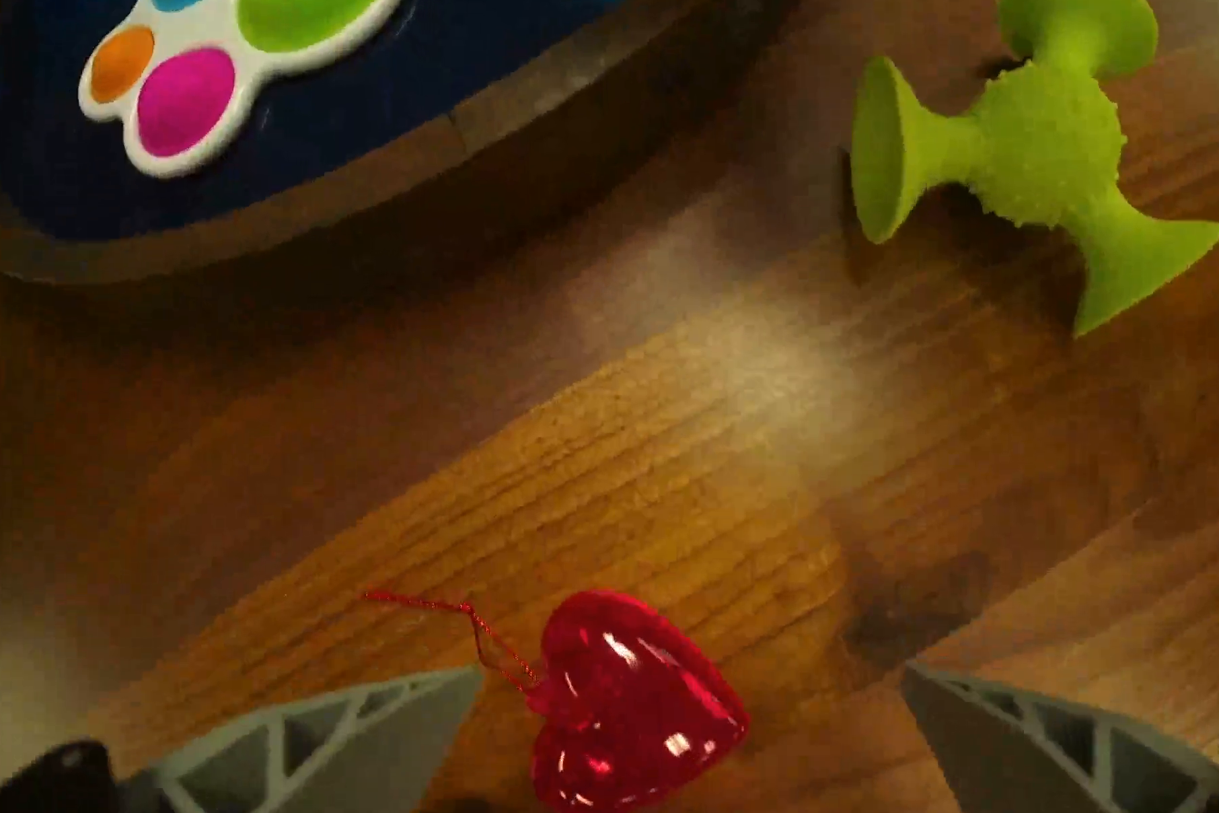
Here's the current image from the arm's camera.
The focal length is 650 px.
Operator: How wide is the red translucent faceted heart near (639,713), for grasping purposes?
(A) 2.7 centimetres (B) 5.6 centimetres
Robot: B
